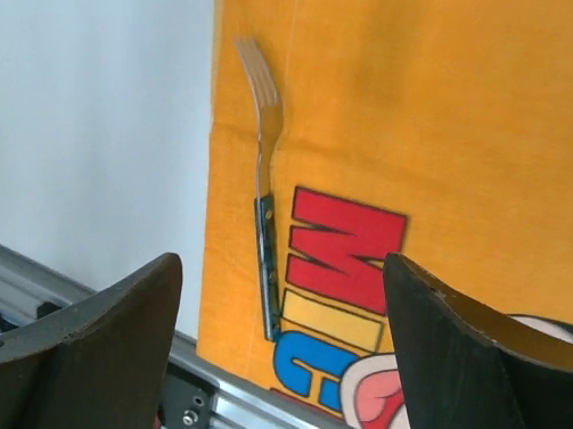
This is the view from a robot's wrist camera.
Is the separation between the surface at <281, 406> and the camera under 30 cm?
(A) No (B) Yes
A
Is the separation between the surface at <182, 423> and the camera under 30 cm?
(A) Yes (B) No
B
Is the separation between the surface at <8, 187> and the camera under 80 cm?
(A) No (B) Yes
B
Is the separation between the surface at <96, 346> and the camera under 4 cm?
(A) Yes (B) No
B
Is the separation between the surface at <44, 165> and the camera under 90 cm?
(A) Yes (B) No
A
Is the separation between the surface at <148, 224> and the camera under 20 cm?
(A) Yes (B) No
B
